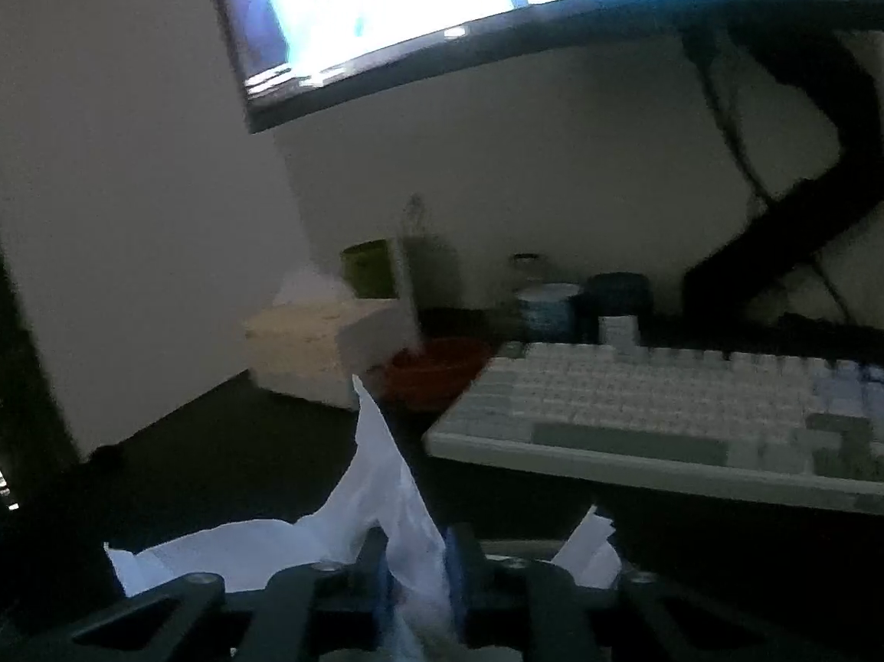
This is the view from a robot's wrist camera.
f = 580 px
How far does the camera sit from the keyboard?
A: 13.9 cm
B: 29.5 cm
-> B
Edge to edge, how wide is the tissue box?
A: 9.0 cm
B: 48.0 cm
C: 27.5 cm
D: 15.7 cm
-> A
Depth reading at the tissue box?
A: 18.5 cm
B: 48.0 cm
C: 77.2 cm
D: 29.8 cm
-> B
